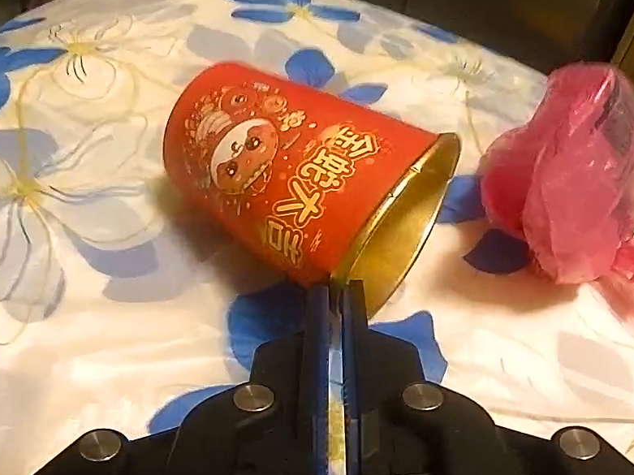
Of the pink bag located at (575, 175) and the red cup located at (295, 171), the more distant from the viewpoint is the pink bag.
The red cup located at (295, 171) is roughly 5 cm across.
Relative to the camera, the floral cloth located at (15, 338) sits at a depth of 12 cm.
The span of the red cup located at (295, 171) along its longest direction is 10 cm.
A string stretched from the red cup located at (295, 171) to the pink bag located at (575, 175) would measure 9 cm.
